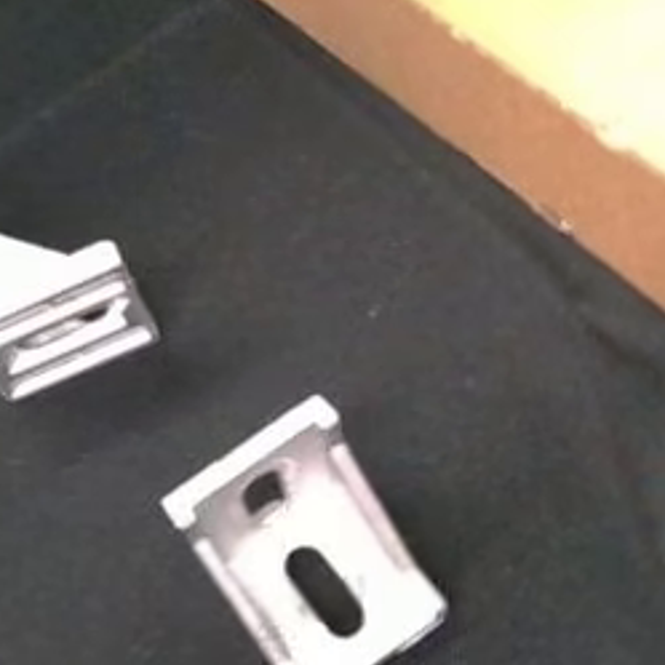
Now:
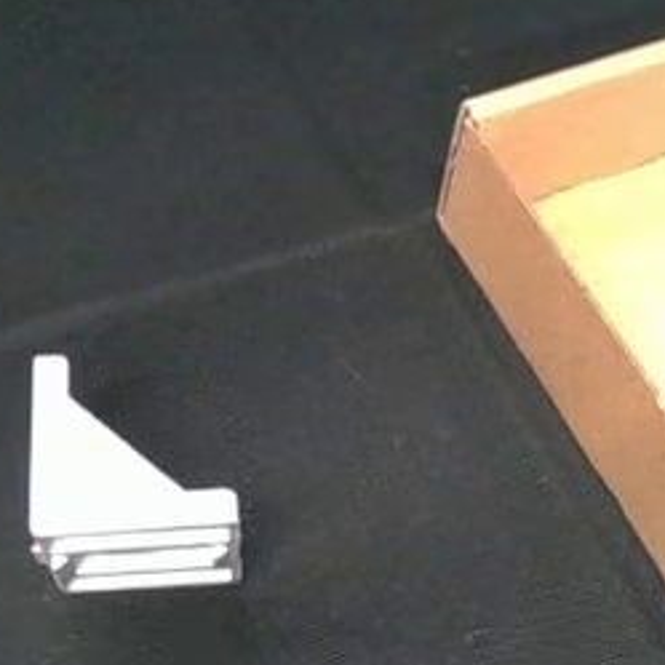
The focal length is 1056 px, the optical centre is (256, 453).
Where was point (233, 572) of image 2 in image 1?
[149, 329]
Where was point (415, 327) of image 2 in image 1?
[247, 78]
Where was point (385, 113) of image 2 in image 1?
out of view
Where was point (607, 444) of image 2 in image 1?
[439, 106]
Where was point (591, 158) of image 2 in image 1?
out of view
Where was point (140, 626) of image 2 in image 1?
[86, 404]
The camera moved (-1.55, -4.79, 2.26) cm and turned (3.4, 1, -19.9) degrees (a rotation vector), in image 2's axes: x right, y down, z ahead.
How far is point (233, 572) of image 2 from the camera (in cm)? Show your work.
Same point in image 1: (149, 329)
Lens distortion: small
Corrected for the turn = (149, 329) rotated by (-3.4, -1, 19.9) degrees = (169, 359)
Shift in y = 359 - 572 = -213 px
Pixels from centre = 359 - 453 = -94 px
Depth = (focal length * move down - pixels from centre * move ahead) / shift = (1056 * (-4.79) - (-94) * 2.26) / (-213) = (-5058.24 - (-212.44)) / (-213) = -4845.8 / (-213) = 22.8 cm
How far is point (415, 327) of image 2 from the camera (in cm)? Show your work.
Same point in image 1: (247, 78)
Lens distortion: small
Corrected for the turn = (247, 78) rotated by (-3.4, -1, 19.9) degrees = (344, 162)
Shift in y = 162 - 327 = -165 px
Pixels from centre = 162 - 453 = -291 px
Depth = (focal length * move down - pixels from centre * move ahead) / shift = (1056 * (-4.79) - (-291) * 2.26) / (-165) = (-5058.24 - (-657.66)) / (-165) = -4400.58 / (-165) = 26.7 cm
